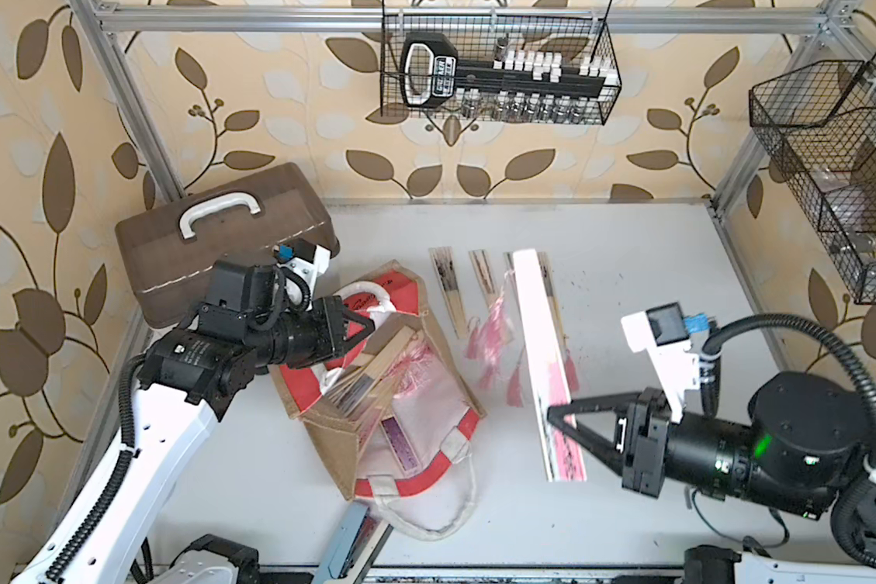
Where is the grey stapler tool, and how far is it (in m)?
(361, 540), 0.779 m
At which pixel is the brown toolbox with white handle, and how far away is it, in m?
(174, 247), 0.895 m
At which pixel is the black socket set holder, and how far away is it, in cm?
(432, 74), 85.4 cm
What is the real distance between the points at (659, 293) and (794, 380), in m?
0.734
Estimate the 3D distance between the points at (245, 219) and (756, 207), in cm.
99.2
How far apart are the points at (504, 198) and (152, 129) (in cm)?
73.1
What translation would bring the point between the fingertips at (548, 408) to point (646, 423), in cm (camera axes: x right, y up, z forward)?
5.3, 1.2, -8.8
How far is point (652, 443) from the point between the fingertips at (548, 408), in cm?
10.7
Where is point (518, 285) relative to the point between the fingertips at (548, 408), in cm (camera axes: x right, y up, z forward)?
-2.6, 11.1, 0.7
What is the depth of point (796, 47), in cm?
97.9
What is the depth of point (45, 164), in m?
0.845
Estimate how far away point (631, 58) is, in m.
0.993
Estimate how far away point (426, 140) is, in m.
1.143
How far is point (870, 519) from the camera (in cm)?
38.0
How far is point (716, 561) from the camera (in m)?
0.658
